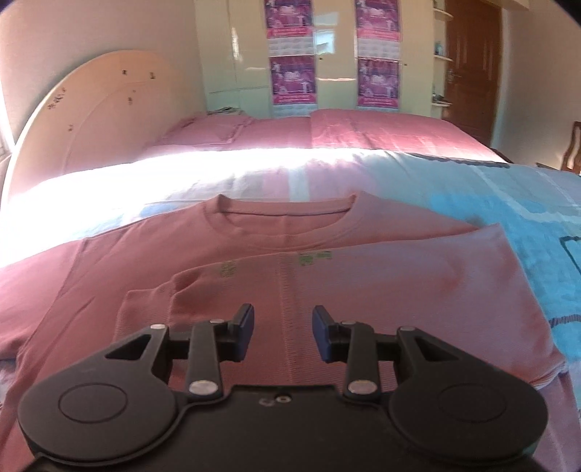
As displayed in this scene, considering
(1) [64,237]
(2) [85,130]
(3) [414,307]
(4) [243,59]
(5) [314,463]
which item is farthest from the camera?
(4) [243,59]

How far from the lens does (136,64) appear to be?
1.029 meters

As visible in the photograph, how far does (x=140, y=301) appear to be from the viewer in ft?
0.701

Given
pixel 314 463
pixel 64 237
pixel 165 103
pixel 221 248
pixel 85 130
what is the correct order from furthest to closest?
1. pixel 165 103
2. pixel 85 130
3. pixel 64 237
4. pixel 221 248
5. pixel 314 463

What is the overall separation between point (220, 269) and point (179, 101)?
1858 mm

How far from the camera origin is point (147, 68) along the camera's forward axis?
1130mm

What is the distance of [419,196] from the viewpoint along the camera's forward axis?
0.314 m

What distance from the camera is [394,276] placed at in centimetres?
21.8

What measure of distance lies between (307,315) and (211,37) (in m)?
2.544

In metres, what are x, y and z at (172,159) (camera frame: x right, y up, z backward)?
(-0.220, 0.174, -0.469)

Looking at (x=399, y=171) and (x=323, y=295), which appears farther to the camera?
(x=399, y=171)

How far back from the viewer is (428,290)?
202 mm

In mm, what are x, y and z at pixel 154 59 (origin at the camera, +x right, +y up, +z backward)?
(-790, 1142, -1175)

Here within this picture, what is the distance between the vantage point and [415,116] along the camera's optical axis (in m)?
1.642

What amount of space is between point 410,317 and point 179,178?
374 millimetres

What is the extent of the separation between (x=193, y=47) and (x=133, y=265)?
2344 mm

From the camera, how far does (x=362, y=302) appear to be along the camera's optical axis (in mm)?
202

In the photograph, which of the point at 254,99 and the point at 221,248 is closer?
the point at 221,248

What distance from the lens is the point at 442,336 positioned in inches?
6.67

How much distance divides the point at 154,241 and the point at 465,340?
1.034 feet

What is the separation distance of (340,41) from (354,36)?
147 millimetres

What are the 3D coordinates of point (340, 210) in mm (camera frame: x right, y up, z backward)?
(60, 43, -295)

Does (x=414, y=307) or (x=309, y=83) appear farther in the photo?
(x=309, y=83)
